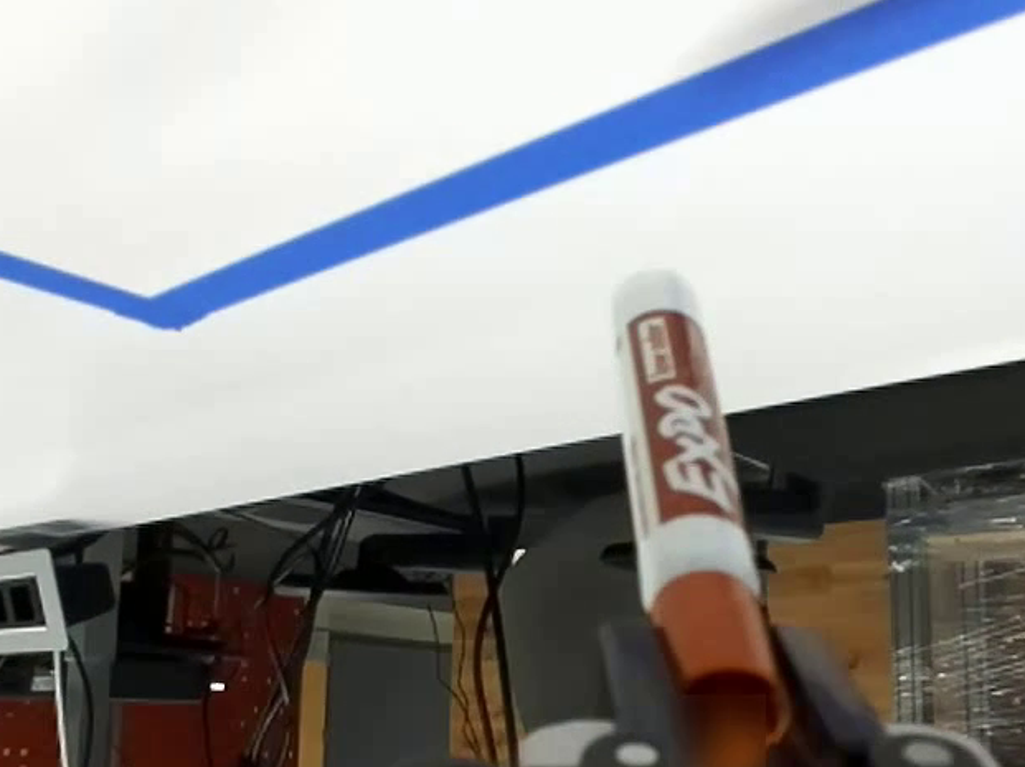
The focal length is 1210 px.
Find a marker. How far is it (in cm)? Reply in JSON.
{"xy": [695, 558], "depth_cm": 16.9}
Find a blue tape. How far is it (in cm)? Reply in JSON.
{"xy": [885, 35], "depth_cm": 25.9}
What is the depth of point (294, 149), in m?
0.317
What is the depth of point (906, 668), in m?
3.622
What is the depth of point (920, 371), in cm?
49.1
